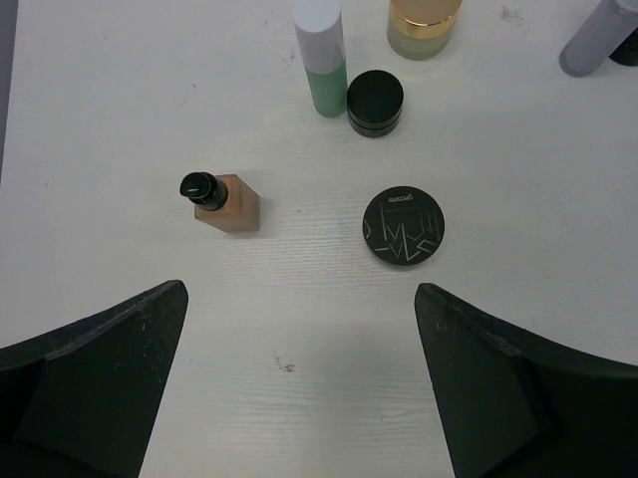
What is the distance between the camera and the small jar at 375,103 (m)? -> about 0.304 m
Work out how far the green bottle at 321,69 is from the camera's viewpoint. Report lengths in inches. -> about 10.5 in
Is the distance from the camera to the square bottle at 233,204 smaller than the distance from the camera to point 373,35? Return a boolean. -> true
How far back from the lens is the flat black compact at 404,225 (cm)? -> about 29.3 cm
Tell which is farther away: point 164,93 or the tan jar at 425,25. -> point 164,93
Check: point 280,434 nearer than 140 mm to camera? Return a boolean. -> false
